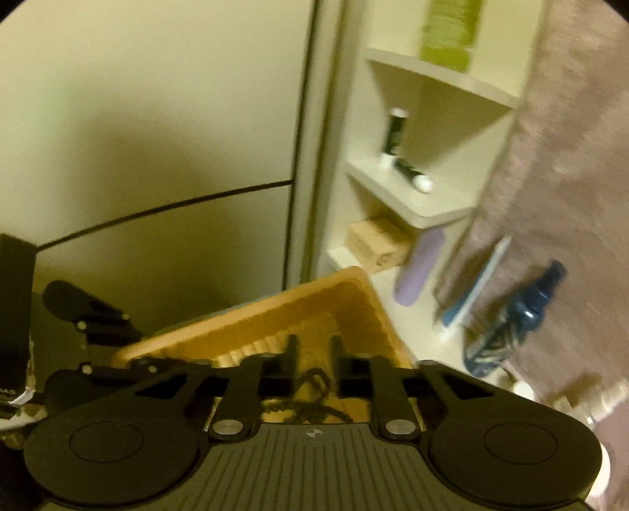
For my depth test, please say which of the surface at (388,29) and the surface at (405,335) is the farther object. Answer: the surface at (405,335)
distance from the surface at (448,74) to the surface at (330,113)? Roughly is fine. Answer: roughly 12 inches
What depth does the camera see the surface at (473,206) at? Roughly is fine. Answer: roughly 11 inches
